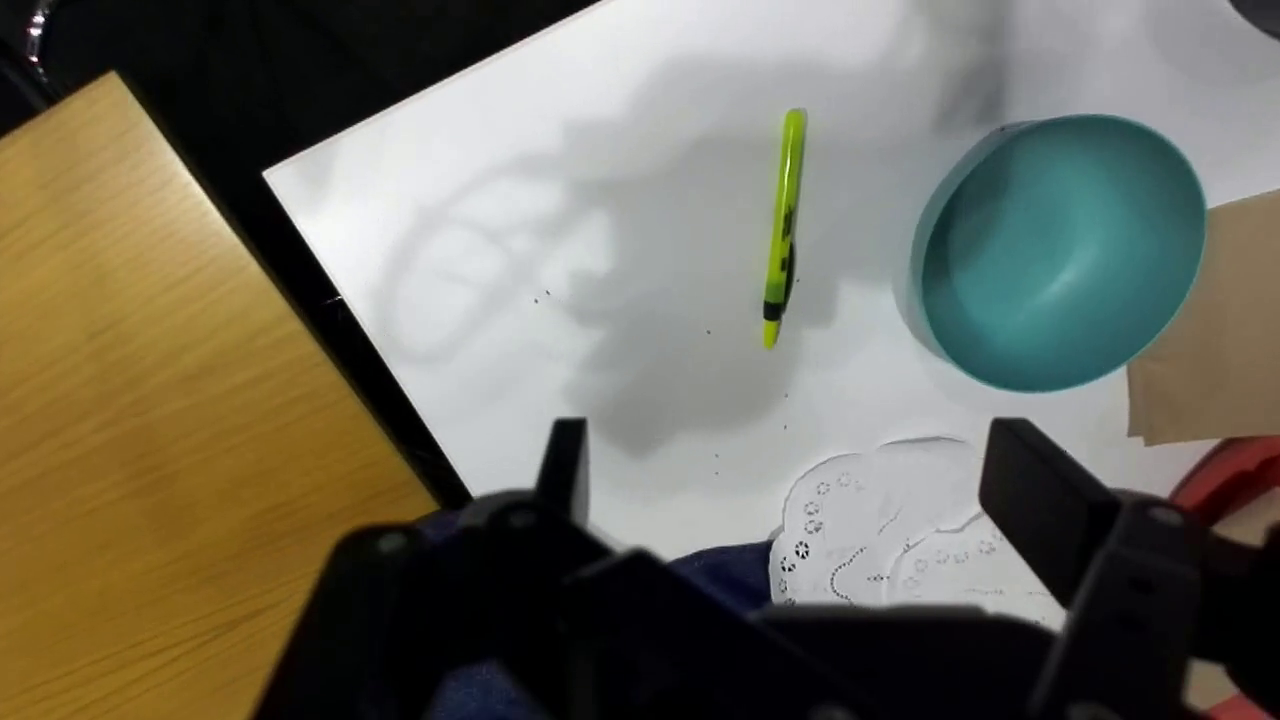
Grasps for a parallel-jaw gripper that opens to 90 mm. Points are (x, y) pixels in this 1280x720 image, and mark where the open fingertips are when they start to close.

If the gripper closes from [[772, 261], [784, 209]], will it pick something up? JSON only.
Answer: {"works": false, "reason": "too_narrow"}

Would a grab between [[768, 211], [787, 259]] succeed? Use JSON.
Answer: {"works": false, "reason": "too_narrow"}

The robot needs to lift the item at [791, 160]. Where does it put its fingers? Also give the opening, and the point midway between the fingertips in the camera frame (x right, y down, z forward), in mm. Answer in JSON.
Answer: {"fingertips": [[754, 221], [805, 224]], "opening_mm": 34, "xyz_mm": [88, -92, 480]}

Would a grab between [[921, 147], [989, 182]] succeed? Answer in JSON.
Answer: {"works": true}

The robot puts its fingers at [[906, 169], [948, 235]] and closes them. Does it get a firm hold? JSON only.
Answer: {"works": true}

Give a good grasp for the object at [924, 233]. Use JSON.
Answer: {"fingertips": [[903, 194], [945, 215]]}

